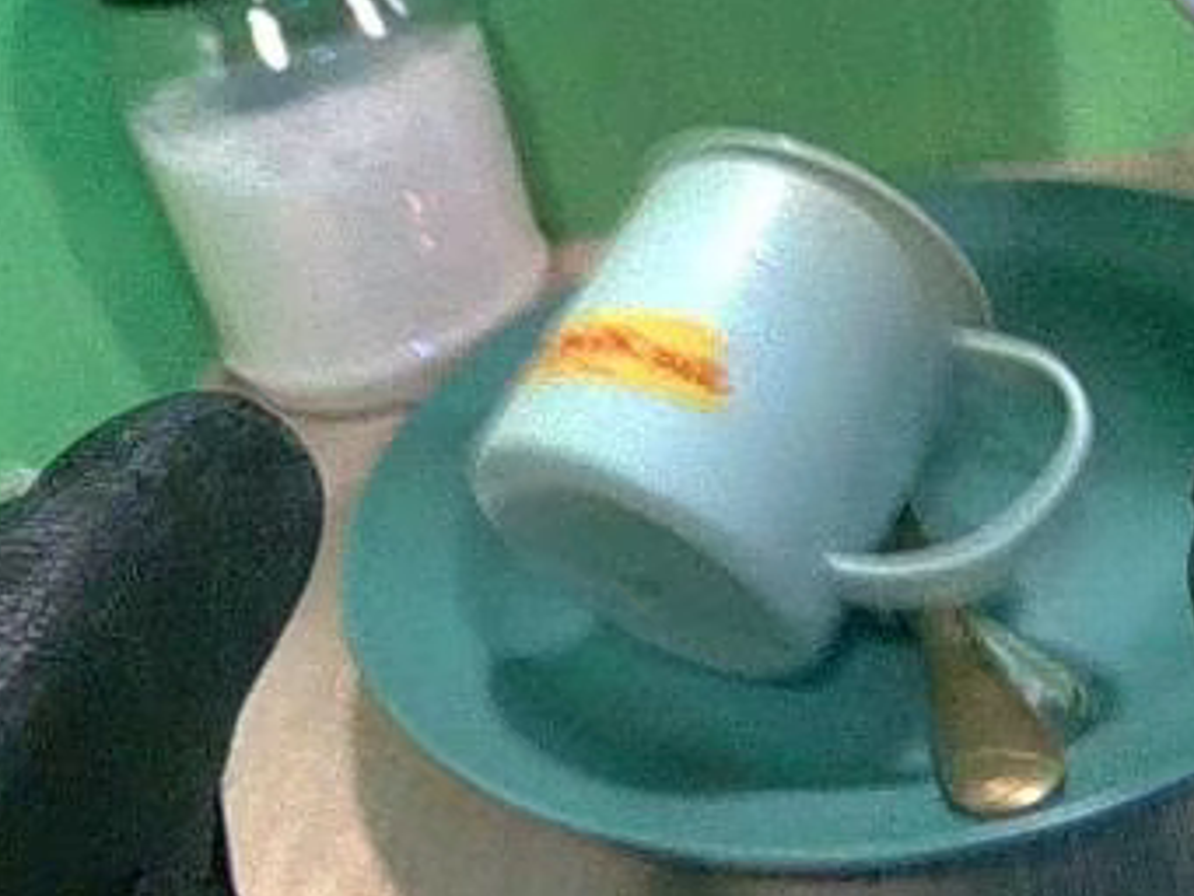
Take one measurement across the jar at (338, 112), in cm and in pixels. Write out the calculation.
Actual size ≈ 9.6 cm
Edge pixels: (144, 172), (492, 66)
Size in the image = √((492 - 144)² + (172 - 66)²) = 364 px
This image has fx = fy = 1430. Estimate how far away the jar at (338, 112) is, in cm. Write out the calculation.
Distance from the camera = focal length · actual size / size in the image = 1430 · 9.6 / 364 = 37.7 cm
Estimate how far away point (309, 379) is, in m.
0.390
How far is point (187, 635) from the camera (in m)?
0.078
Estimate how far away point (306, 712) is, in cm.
28.2
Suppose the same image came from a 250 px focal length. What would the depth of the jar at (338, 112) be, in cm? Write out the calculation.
Distance from the camera = focal length · actual size / size in the image = 250 · 9.6 / 364 = 6.6 cm
